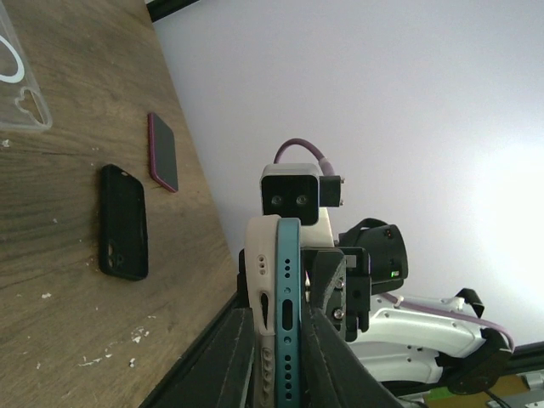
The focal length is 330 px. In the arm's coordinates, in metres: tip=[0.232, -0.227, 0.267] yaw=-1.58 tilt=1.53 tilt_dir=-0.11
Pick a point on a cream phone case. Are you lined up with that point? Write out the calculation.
Cream phone case: pixel (262, 297)
Where the gripper would land if it went straight down: (277, 328)
Gap right in the picture ~ -0.005 m
Gap up in the picture ~ 0.008 m
Picture right, in the arm's axes = (cos(yaw), sin(yaw)) = (cos(-1.58), sin(-1.58)) = (-0.009, -1.000)
Picture up, in the arm's axes = (-sin(yaw), cos(yaw)) = (1.000, -0.009)
Move = gap right * picture right + gap up * picture up = -0.005 * (-0.009, -1.000) + 0.008 * (1.000, -0.009) = (0.008, 0.005) m
Goal = tip + move = (0.232, -0.227) + (0.008, 0.005) = (0.240, -0.222) m
Length of the move = sqrt(0.008**2 + 0.005**2) = 0.009 m
Lined up (within 0.02 m)? 0.009 < 0.02, so yes
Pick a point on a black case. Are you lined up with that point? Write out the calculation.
Black case: pixel (124, 223)
Where the gripper would land if it went straight down: (277, 328)
Gap right in the picture ~ 0.079 m (as if seen from straight overhead; perspective puts the point's pixel left of the landing spot)
Gap up in the picture ~ 0.303 m
Picture right, in the arm's axes = (cos(yaw), sin(yaw)) = (cos(-1.58), sin(-1.58)) = (-0.009, -1.000)
Picture up, in the arm's axes = (-sin(yaw), cos(yaw)) = (1.000, -0.009)
Move = gap right * picture right + gap up * picture up = 0.079 * (-0.009, -1.000) + 0.303 * (1.000, -0.009) = (0.302, -0.082) m
Goal = tip + move = (0.232, -0.227) + (0.302, -0.082) = (0.534, -0.309) m
Length of the move = sqrt(0.302**2 + (-0.082)**2) = 0.313 m
Lined up (within 0.02 m)? 0.313 >= 0.02, so no
